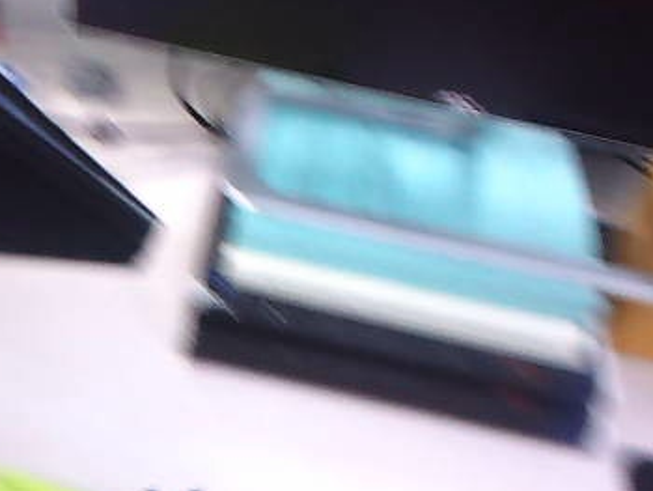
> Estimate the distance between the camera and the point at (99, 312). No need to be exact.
~62 cm.
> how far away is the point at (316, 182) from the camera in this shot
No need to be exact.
~62 cm.
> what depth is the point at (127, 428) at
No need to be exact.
~56 cm.
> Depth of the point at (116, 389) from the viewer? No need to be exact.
~58 cm.
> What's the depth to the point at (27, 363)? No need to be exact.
~57 cm.
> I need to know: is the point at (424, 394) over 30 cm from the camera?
Yes.
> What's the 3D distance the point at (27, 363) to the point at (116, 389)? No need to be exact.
~6 cm.
